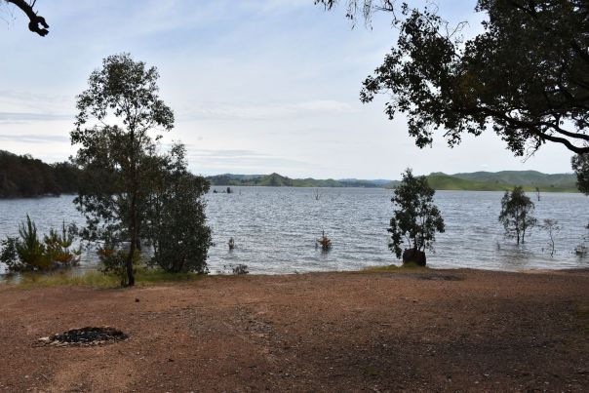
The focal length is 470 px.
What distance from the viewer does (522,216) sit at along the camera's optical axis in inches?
2317

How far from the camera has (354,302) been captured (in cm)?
1523

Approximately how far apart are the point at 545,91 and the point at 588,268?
91.8 feet

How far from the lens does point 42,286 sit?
20.5m

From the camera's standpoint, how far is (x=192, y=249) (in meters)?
24.2

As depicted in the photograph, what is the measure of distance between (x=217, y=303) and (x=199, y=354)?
5638 mm

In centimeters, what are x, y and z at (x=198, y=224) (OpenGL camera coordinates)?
(-495, -146, -2442)

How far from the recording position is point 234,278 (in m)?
22.8

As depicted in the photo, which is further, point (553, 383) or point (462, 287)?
point (462, 287)

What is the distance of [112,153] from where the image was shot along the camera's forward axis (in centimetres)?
1803

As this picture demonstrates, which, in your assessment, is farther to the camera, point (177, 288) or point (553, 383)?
point (177, 288)

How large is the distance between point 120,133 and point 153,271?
9.39 meters

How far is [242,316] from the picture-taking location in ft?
43.8

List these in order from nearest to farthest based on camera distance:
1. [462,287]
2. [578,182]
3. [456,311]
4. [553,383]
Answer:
[553,383] < [456,311] < [462,287] < [578,182]

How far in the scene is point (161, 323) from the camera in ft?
41.5

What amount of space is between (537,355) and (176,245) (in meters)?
18.4

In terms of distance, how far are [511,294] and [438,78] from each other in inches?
367

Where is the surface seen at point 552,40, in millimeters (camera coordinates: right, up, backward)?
(5098, 3084, -9359)

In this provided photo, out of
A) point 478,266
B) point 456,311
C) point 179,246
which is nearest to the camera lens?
point 456,311

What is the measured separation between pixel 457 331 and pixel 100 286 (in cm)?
1515

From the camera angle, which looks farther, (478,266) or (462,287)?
(478,266)

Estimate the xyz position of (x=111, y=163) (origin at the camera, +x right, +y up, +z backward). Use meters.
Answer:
(-7.06, 1.28, -18.28)

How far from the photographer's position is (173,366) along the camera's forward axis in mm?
9047
